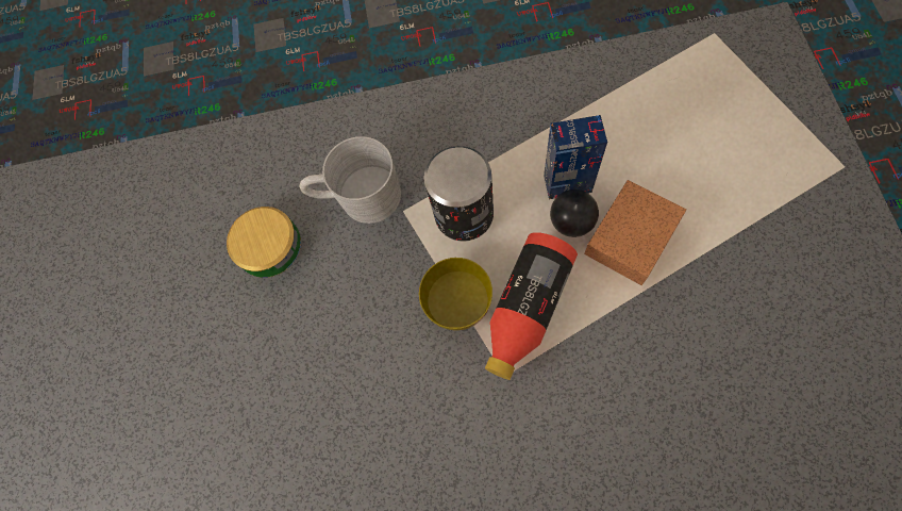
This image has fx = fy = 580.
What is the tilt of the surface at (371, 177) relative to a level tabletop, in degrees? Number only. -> 0
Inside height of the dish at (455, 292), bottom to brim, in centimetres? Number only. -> 3.2
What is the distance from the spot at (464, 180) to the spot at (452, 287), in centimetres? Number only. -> 14.1
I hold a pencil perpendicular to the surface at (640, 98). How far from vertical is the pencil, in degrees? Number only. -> 0
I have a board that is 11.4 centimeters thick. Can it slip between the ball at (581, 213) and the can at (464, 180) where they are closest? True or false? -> False
